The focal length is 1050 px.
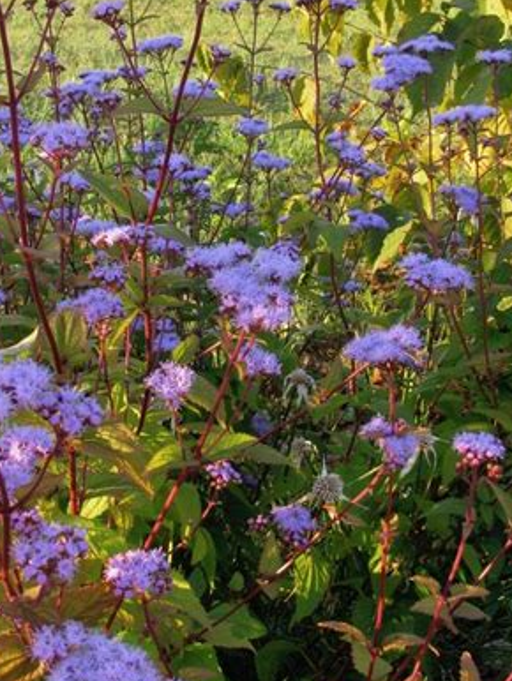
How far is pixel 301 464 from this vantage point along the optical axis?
2240 millimetres

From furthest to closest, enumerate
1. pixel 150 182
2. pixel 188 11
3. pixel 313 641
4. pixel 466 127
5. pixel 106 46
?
1. pixel 188 11
2. pixel 106 46
3. pixel 150 182
4. pixel 466 127
5. pixel 313 641

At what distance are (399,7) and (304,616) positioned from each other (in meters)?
2.16

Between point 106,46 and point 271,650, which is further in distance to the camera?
point 106,46

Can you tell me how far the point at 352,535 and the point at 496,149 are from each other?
139cm

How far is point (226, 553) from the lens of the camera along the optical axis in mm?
2170

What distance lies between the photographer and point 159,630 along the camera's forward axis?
58.0 inches

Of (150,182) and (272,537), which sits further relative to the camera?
(150,182)

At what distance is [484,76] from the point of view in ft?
9.54

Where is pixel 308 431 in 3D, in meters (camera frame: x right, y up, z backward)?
(0.12, -0.21, -2.51)

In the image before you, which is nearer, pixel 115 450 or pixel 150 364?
pixel 115 450

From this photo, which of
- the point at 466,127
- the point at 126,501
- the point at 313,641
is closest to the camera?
the point at 126,501

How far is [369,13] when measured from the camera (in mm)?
3445

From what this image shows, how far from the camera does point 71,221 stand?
2.65 metres

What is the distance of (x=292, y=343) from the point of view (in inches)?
96.1

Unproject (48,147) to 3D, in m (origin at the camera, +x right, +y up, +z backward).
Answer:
(-0.38, 0.35, -1.89)

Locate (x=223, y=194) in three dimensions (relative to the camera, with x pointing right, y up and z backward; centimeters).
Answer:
(-13, 60, -429)

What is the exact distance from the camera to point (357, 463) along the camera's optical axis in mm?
2237

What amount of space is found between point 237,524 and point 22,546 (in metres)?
1.06

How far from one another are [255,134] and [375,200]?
42 centimetres

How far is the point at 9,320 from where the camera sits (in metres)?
1.98

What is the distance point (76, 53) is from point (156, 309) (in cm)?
701

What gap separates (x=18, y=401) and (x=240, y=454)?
556 millimetres
